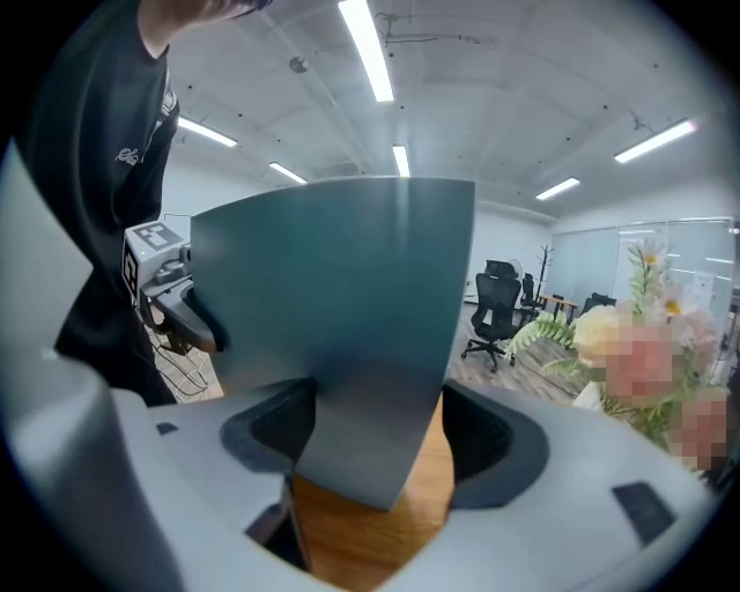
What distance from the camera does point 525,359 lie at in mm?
1935

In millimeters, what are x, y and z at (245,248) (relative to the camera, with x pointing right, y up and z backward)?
(-69, 24, -76)

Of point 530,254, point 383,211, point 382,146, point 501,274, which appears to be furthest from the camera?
point 530,254

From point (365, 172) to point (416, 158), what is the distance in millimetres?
1397

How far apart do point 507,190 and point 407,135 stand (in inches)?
113.67

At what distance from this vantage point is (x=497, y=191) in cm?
359.5

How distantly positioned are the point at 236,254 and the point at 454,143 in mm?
4545

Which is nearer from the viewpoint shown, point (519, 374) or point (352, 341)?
point (352, 341)

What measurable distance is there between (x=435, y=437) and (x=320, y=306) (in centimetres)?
32.3

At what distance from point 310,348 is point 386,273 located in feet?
0.177

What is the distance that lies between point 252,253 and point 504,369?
98.25 inches

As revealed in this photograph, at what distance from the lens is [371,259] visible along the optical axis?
0.065 m

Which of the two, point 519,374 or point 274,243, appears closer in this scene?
point 274,243

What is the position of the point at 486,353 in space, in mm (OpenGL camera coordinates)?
(1500, -818, -2117)

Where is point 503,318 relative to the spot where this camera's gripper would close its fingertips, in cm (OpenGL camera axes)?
(131.1, -20.0, -146.3)

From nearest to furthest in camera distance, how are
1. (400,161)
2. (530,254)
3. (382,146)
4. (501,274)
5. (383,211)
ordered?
(383,211)
(501,274)
(400,161)
(382,146)
(530,254)

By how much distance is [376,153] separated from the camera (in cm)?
340.9

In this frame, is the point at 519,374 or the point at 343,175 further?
the point at 343,175

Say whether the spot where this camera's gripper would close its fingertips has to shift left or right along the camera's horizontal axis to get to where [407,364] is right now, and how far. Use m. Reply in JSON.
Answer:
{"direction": "right", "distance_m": 0.020}

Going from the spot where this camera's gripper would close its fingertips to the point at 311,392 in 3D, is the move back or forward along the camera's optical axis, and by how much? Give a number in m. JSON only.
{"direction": "back", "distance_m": 0.023}

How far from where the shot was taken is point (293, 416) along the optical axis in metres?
0.064

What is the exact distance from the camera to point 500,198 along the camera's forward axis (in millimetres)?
3593

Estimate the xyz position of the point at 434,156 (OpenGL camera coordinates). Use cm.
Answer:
(133.9, 326.9, -339.6)

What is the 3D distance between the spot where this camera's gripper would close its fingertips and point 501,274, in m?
1.851

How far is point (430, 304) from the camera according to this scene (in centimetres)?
6.3

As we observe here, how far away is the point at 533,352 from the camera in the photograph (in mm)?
2097

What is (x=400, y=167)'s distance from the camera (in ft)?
9.406
